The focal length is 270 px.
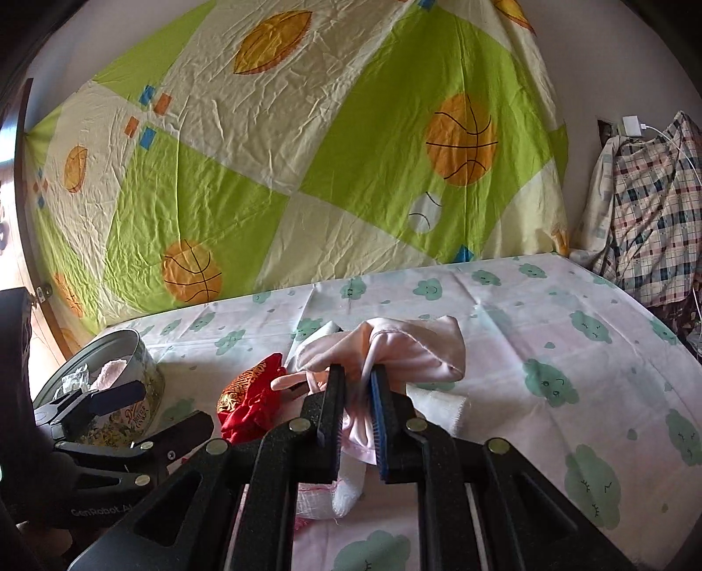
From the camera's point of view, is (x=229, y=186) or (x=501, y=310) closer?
(x=501, y=310)

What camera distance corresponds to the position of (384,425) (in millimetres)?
77

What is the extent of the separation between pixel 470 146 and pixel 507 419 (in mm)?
409

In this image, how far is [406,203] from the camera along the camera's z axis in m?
0.426

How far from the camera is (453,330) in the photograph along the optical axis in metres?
0.133

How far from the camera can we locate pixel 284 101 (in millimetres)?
328

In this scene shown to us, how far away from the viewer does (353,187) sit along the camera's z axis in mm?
417

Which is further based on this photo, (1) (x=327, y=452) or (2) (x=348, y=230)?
(2) (x=348, y=230)

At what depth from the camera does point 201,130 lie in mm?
336

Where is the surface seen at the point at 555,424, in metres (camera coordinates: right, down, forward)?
(0.153, 0.092, 0.146)

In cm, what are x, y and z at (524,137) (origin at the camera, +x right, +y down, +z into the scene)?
(29.2, -28.3, 32.9)

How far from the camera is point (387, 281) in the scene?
1.447 ft

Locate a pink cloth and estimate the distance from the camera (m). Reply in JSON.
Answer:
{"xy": [404, 352], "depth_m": 0.117}

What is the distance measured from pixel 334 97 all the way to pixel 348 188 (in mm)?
157

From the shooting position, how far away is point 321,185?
40.9 cm

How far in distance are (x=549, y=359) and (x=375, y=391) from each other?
21.0cm

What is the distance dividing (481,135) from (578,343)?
356 millimetres

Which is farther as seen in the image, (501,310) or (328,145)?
(328,145)
